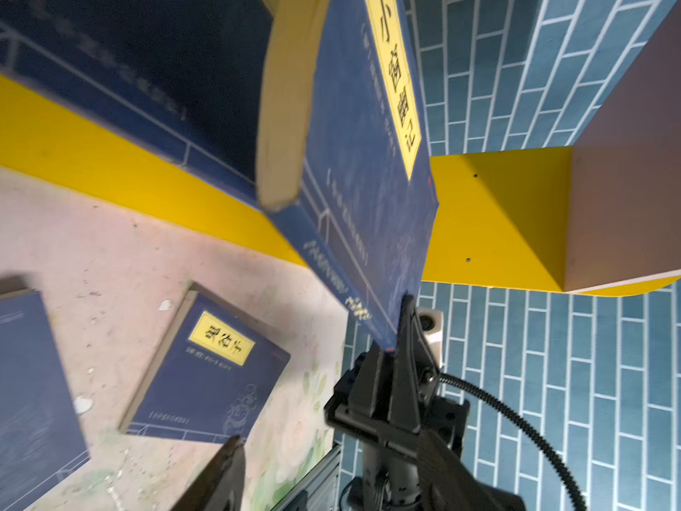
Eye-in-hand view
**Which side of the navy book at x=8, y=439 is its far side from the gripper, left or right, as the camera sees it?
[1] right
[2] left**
2

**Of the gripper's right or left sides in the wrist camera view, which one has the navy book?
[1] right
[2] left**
2

